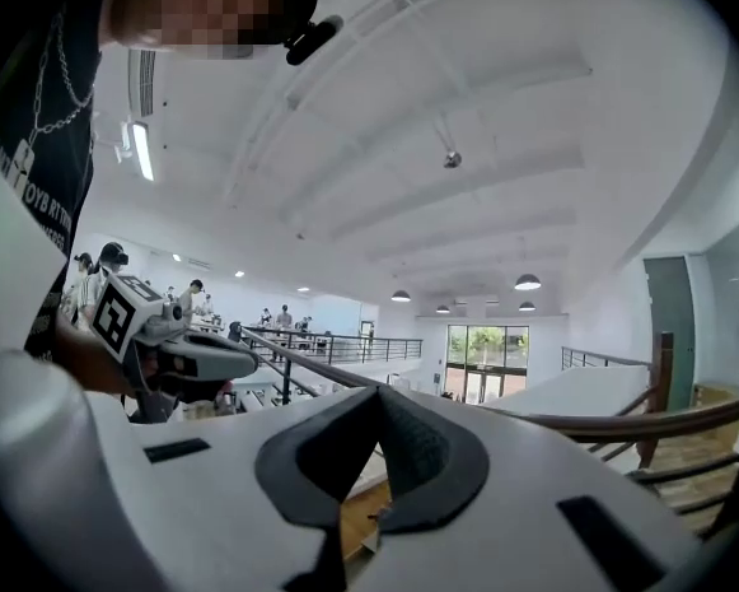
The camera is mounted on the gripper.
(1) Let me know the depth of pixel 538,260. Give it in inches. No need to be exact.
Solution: 170 in
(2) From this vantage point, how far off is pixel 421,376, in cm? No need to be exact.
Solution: 684 cm
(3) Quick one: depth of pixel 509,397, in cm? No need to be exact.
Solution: 157 cm
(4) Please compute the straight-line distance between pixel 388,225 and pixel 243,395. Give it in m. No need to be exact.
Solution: 4.65 m
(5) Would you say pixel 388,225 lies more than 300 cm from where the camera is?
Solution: Yes
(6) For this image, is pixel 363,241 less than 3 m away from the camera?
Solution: No
